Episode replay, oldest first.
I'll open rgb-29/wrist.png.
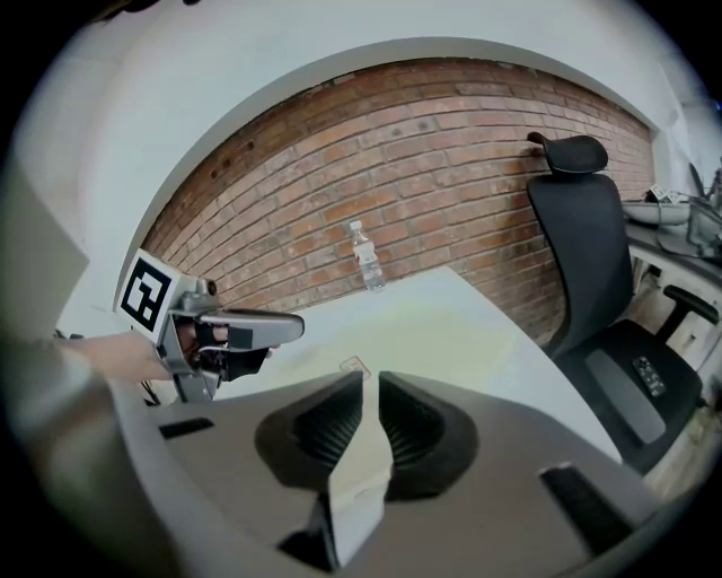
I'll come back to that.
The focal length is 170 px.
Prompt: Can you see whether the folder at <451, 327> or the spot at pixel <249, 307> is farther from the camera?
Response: the spot at pixel <249, 307>

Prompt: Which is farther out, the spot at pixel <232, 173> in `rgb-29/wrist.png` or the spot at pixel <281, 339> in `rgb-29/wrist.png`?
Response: the spot at pixel <232, 173> in `rgb-29/wrist.png`

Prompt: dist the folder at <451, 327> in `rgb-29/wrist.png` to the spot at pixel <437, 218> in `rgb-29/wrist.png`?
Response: approx. 353 mm

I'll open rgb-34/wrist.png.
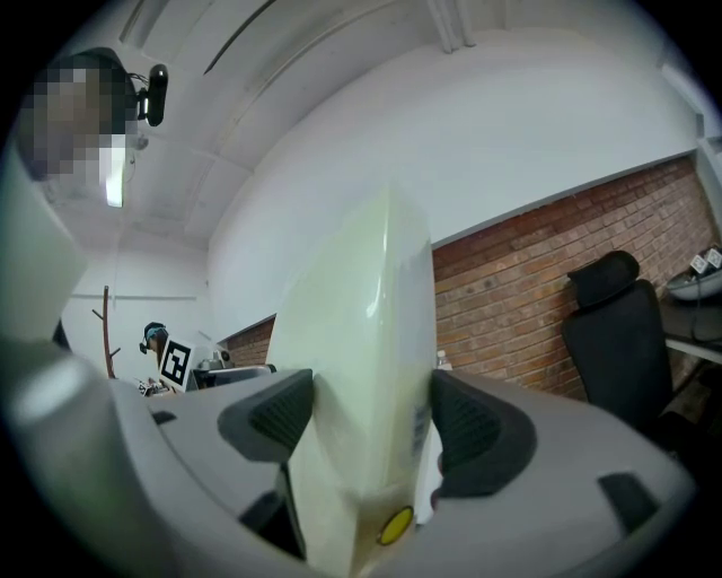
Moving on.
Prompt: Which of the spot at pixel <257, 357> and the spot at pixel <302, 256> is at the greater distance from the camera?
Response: the spot at pixel <257, 357>

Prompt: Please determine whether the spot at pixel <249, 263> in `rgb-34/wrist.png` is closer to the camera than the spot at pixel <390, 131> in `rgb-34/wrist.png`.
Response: no

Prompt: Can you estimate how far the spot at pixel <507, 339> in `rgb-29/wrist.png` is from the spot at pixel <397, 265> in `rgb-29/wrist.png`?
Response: approx. 388 mm

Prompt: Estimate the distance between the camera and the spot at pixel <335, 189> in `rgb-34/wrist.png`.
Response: approx. 890 mm

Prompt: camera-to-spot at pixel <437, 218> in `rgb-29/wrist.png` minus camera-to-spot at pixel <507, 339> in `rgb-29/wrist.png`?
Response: approx. 267 mm

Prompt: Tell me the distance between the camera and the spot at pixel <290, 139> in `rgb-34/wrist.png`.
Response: approx. 1199 mm

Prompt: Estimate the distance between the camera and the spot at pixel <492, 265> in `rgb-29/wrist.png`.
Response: approx. 536 mm

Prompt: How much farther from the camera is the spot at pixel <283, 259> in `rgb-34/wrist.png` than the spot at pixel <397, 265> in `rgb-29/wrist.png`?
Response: 526 mm

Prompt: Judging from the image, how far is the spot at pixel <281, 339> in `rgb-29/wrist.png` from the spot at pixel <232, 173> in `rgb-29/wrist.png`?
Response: approx. 679 mm

